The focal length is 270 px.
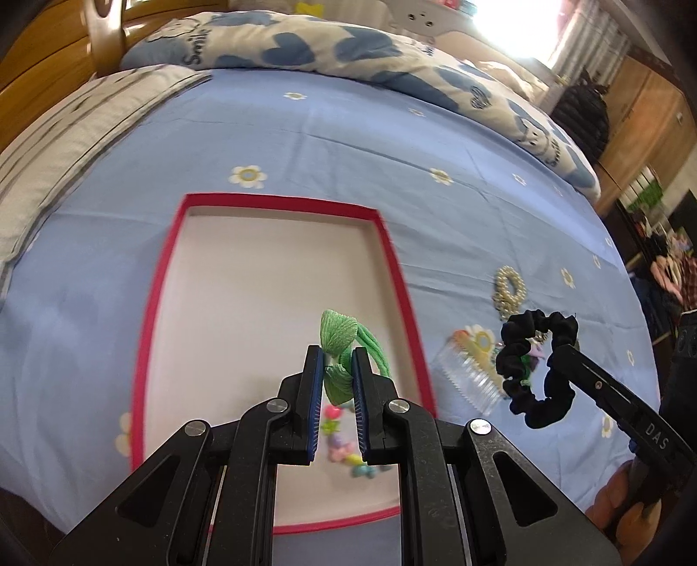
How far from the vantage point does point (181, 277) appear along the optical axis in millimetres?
211

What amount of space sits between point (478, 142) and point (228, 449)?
0.82 metres

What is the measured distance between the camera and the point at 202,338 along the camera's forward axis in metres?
0.19

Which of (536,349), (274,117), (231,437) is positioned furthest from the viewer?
(274,117)

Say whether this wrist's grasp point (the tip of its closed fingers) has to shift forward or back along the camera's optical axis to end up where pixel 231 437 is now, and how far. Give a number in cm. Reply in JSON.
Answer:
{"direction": "back", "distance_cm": 6.3}

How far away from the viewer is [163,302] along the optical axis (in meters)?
0.19

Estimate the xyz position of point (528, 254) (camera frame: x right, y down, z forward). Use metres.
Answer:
(0.329, -0.056, 0.373)

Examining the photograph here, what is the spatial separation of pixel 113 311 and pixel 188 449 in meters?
0.20

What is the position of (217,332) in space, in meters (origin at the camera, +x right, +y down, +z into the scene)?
(-0.094, 0.036, 0.196)

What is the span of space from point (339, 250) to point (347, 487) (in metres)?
0.22

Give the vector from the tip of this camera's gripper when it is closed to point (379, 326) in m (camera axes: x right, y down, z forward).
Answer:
(0.038, 0.001, 0.106)

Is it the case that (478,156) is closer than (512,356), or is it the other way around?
(512,356)

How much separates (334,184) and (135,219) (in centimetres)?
24.9

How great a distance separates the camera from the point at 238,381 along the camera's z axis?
0.591 ft

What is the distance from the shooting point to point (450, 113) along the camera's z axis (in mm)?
632

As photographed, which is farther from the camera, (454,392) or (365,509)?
(454,392)

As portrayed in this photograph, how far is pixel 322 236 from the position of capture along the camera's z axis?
0.28 metres

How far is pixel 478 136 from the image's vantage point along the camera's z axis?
2.026ft

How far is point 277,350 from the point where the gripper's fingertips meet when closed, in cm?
8.6

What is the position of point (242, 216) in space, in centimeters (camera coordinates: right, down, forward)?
(-9.8, -7.5, 26.4)

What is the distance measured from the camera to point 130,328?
0.568ft

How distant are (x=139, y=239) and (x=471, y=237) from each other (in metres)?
0.42

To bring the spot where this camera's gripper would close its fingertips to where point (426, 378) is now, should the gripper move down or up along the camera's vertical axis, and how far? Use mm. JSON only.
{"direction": "down", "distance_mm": 36}

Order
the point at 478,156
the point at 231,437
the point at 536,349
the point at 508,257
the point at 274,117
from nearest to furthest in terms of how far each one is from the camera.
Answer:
the point at 231,437 < the point at 536,349 < the point at 508,257 < the point at 274,117 < the point at 478,156

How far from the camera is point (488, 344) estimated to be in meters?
0.26

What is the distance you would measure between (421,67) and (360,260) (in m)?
0.72

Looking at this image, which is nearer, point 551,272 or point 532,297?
point 532,297
